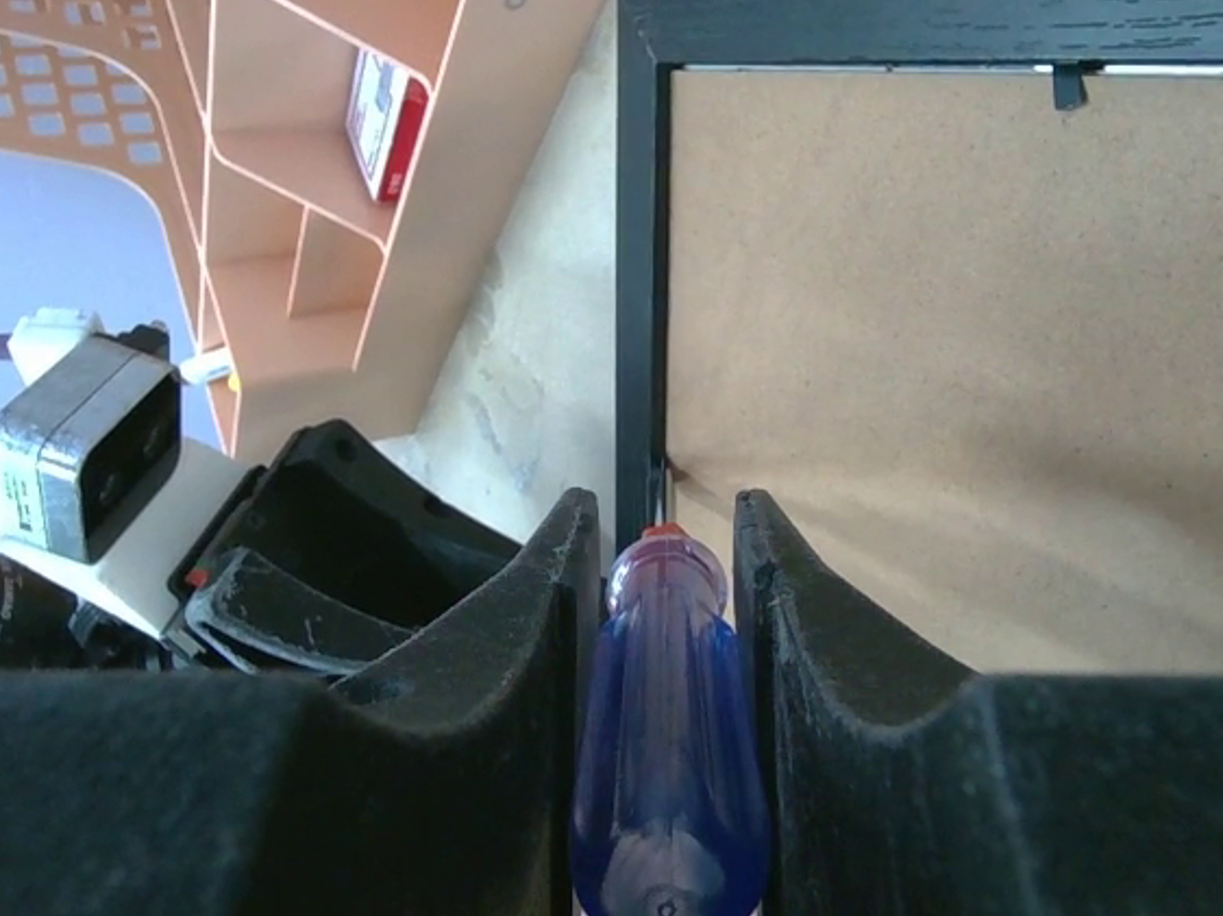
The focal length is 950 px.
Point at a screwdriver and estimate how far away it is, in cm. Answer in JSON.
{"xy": [666, 830], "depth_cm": 8.8}
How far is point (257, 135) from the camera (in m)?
0.339
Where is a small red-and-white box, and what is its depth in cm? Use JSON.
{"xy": [384, 118], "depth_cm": 32.1}
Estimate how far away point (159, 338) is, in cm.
25.5
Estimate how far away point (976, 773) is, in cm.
3.8
